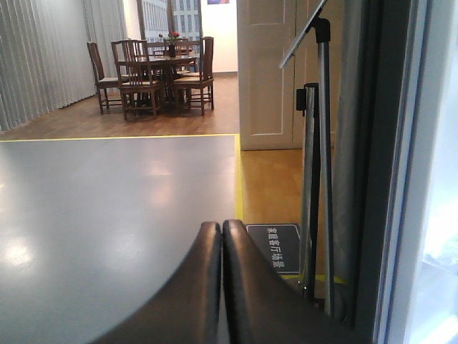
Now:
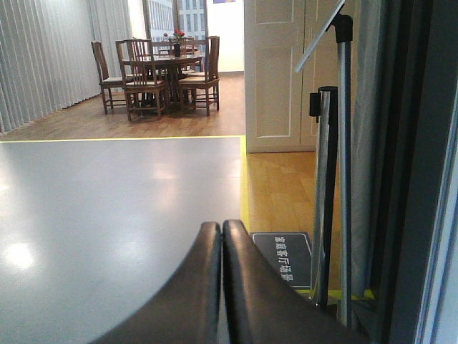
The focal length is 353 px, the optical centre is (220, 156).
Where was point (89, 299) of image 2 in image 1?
[91, 286]
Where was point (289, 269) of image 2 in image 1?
[280, 257]
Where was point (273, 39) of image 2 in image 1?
[266, 40]
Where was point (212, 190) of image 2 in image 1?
[207, 185]
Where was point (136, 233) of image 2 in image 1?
[134, 226]
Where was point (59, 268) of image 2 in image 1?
[62, 259]
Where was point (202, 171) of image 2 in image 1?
[198, 168]
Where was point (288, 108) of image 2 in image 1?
[280, 107]
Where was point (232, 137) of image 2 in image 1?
[226, 136]
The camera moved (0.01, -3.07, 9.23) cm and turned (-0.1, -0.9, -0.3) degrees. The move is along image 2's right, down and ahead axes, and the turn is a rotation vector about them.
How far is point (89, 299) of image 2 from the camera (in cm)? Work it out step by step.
Same point in image 1: (91, 286)
Lens distortion: small
With the camera's turn undone = (91, 286) rotated by (0.1, 0.9, 0.3) degrees = (97, 284)
Shift in y = 284 − 299 = -15 px
Pixels from centre = 284 − 156 = 128 px
Depth = (focal length × move down − pixels from centre × move ahead) ÷ shift = (353 × (-3.07) − 128 × 9.23) ÷ (-15) = (-1083.71 − 1181.44) ÷ (-15) = -2265.15 ÷ (-15) = 151.0 cm
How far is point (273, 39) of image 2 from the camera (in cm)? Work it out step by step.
Same point in image 1: (266, 40)
Lens distortion: small
With the camera's turn undone = (266, 40) rotated by (0.1, 0.9, 0.3) degrees = (272, 39)
Shift in x = 272 − 273 = -1 px, too small to triangulate
Depth by eye ≈ 297.5 cm
